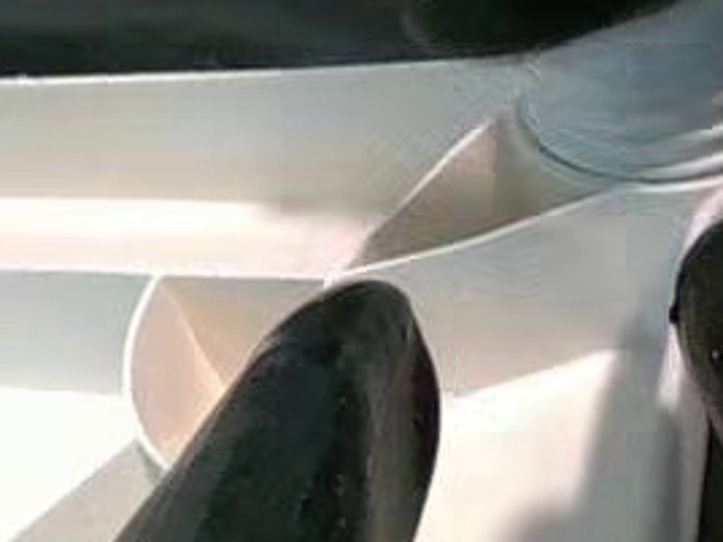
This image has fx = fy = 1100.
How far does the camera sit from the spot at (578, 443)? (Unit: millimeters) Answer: Approximately 148 mm.
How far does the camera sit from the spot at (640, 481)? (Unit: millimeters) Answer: Approximately 138 mm.
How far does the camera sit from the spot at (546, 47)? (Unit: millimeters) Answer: Approximately 122 mm.
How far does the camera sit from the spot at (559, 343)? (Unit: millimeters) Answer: Approximately 156 mm.
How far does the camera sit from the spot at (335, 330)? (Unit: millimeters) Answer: Approximately 86 mm.
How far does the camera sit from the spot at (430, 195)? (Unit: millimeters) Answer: Approximately 168 mm.
